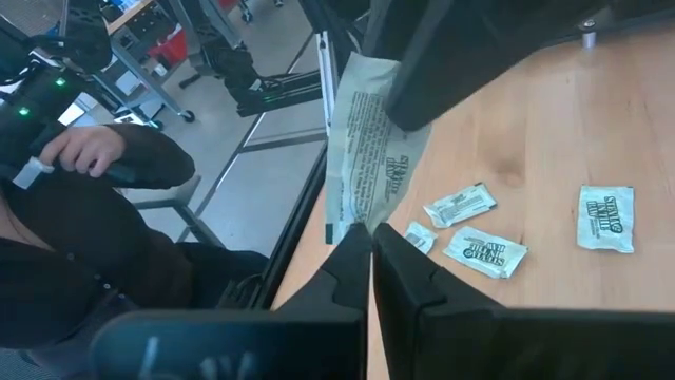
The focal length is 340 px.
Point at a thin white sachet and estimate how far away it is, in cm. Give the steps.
Location: (471, 202)
Edge pixels: (432, 219), (489, 194)
Size in the image = sqrt((489 - 432)**2 + (219 - 194)**2) = 62 px
True size ~ 5.8 cm
Distance = focal length * true size / size in the image = 340 * 5.8 / 62 = 31.8 cm
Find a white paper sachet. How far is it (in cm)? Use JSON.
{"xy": [605, 202], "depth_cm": 26.7}
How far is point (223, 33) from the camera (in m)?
0.607
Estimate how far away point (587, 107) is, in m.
0.335
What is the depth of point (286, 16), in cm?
388.2
